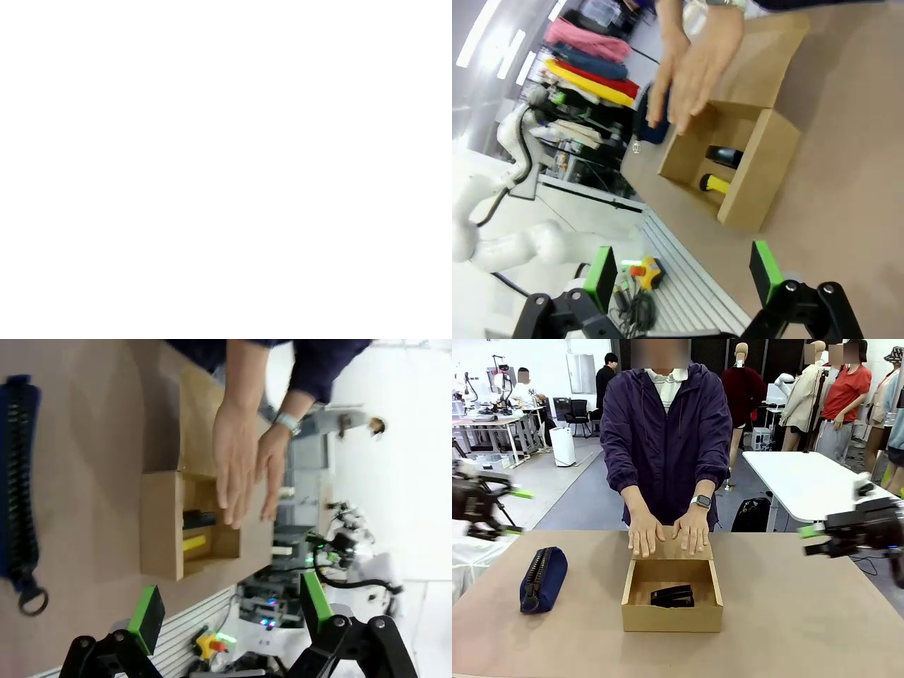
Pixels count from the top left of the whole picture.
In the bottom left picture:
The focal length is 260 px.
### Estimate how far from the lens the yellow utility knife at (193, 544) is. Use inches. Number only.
22.4

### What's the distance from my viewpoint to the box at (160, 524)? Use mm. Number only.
418

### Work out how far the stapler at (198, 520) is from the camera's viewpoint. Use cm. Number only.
53.7

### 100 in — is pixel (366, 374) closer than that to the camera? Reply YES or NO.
NO

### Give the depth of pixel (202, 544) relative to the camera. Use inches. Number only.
24.2

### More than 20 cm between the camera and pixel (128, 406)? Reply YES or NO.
YES

